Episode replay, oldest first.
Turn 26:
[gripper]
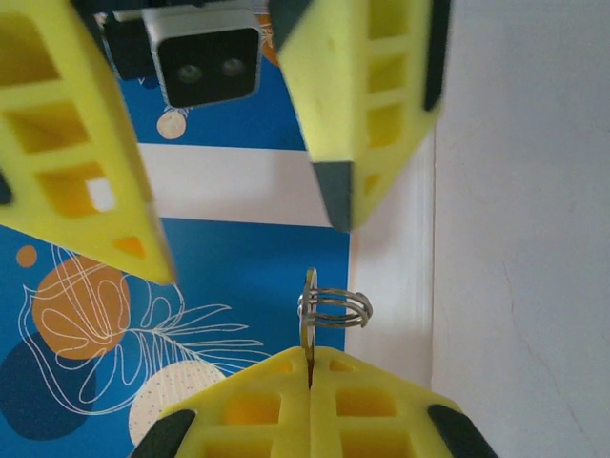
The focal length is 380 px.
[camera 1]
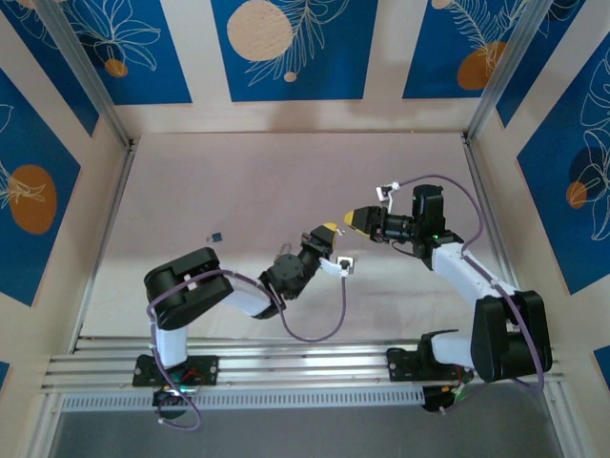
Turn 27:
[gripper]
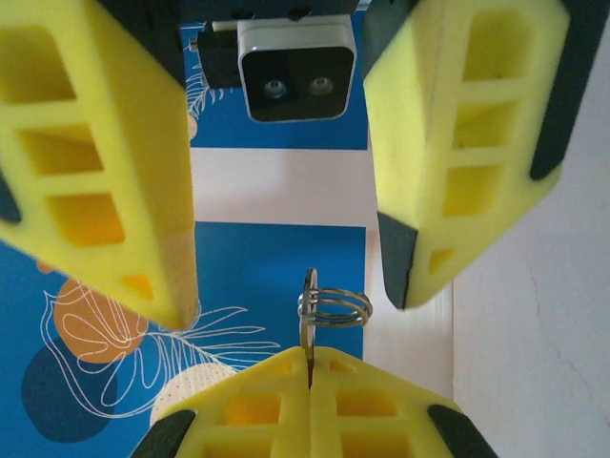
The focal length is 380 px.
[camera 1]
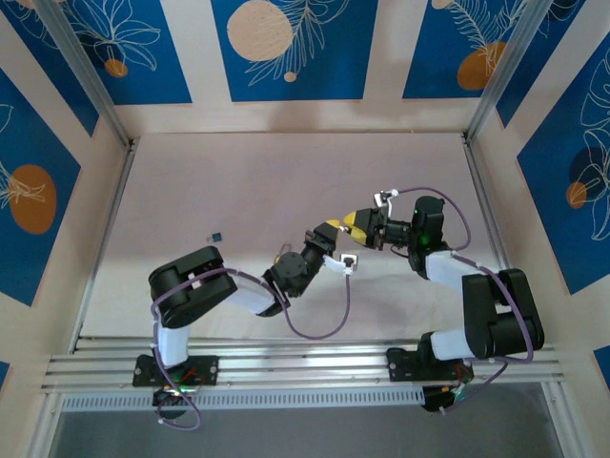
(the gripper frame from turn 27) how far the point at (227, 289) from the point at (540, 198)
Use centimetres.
55.7 centimeters
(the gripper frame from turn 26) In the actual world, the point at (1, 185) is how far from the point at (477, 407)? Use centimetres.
43.7 centimeters
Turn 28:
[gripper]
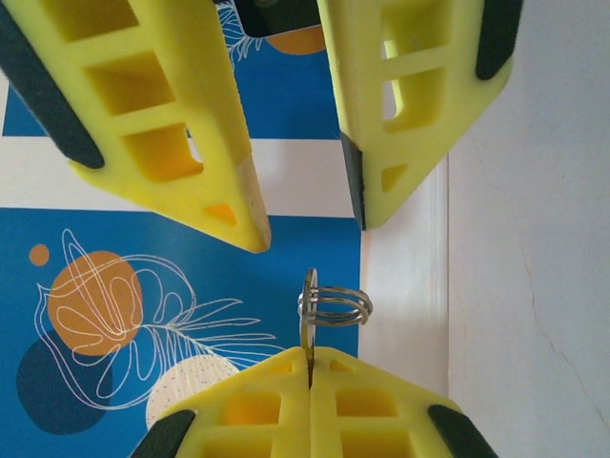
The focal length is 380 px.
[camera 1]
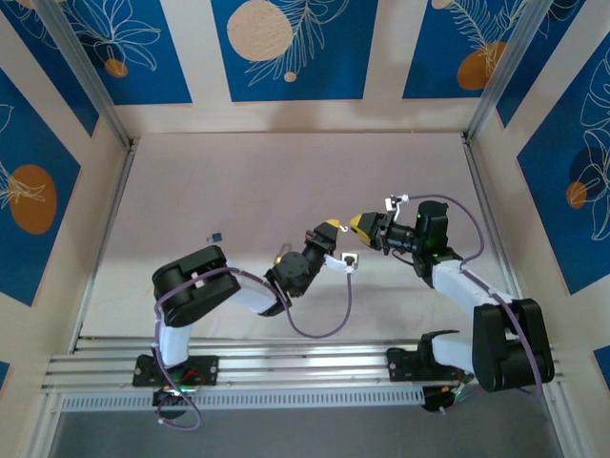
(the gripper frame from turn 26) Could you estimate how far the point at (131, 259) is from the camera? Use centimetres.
8.0 centimeters
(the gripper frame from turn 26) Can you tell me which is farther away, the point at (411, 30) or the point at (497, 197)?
the point at (497, 197)
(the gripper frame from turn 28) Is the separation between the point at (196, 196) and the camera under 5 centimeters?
no
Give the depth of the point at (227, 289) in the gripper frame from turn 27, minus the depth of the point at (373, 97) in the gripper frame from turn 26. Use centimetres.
50.9 centimeters
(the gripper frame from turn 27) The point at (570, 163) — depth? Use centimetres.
27.8 centimeters
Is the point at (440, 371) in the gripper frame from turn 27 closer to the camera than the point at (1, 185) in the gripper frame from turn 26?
no
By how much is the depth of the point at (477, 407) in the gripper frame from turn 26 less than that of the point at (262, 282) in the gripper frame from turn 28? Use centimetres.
19.6 centimeters
